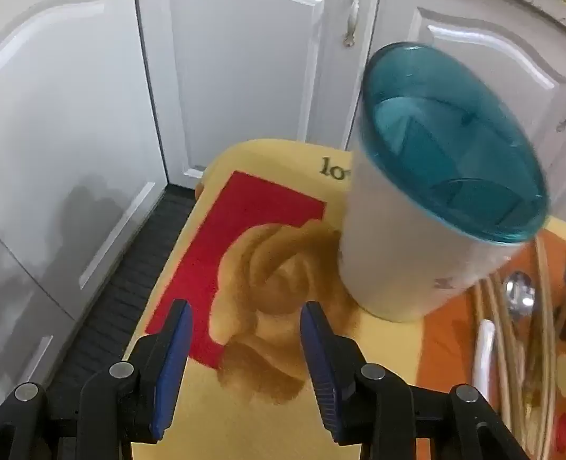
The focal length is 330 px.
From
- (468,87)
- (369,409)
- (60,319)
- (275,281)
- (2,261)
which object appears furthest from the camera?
(60,319)

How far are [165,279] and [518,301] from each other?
280mm

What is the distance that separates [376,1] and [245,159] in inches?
14.55

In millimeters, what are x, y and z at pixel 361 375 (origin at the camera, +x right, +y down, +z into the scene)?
(22, 38, 79)

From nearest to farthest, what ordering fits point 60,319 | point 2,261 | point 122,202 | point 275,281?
point 275,281 → point 2,261 → point 60,319 → point 122,202

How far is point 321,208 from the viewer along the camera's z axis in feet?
0.879

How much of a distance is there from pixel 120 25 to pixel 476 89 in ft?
1.974

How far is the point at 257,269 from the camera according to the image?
0.229 meters

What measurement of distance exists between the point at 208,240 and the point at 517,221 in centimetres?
20.7

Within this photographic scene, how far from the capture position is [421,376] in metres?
0.191

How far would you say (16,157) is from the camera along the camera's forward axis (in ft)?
1.143

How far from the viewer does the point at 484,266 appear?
5.02 inches

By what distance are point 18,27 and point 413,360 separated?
0.573 meters

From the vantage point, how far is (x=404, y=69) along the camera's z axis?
162 mm

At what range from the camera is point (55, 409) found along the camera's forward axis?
59 millimetres

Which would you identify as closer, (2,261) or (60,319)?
(2,261)

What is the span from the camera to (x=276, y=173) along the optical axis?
0.286 metres

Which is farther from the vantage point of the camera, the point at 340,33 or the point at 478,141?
the point at 340,33

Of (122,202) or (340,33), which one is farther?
(122,202)

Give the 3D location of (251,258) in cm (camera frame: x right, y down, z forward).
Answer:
(-2.3, 2.1, 23.4)

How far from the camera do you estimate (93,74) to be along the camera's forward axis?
1.511ft

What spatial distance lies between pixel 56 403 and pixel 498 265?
17.4 cm

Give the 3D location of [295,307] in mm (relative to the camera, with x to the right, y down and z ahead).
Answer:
(9, 52, 215)
